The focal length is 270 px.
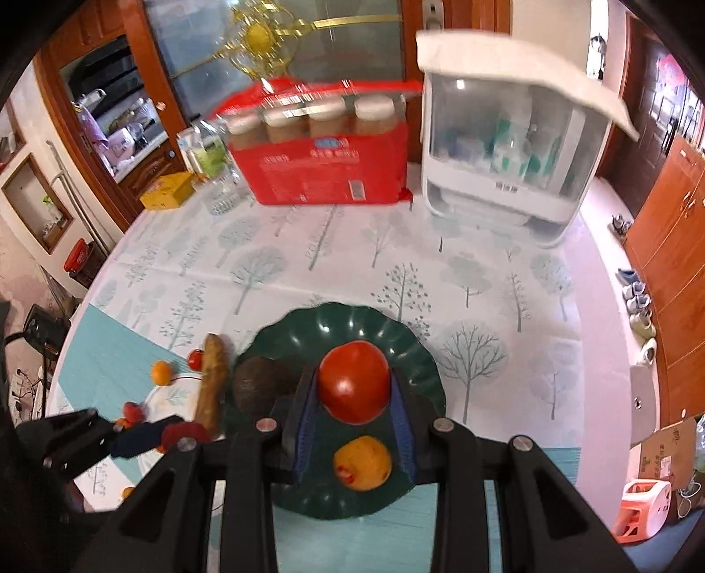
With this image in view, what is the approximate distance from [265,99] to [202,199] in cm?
35.2

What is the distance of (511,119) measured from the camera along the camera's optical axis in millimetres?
238

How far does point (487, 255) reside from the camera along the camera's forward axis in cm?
36.5

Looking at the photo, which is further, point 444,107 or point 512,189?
point 512,189

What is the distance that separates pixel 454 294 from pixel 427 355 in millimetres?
108

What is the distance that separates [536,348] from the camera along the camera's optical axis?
0.28 m

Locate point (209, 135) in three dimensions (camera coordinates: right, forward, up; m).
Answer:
(-0.342, 0.480, 0.398)

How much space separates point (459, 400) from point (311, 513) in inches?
7.75

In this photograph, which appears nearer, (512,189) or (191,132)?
(512,189)

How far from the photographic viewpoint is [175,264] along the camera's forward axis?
437 millimetres

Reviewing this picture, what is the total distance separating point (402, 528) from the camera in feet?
0.66

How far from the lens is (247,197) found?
0.52m

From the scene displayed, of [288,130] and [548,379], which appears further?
[288,130]

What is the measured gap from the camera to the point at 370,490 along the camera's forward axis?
21.2 centimetres

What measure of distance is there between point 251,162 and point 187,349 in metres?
0.31

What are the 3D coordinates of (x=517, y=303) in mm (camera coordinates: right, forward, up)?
(222, 318, 0)

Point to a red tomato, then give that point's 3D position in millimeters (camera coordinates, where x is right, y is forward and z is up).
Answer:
(353,381), at (0, 104, -31)

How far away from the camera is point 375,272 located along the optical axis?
1.215 ft
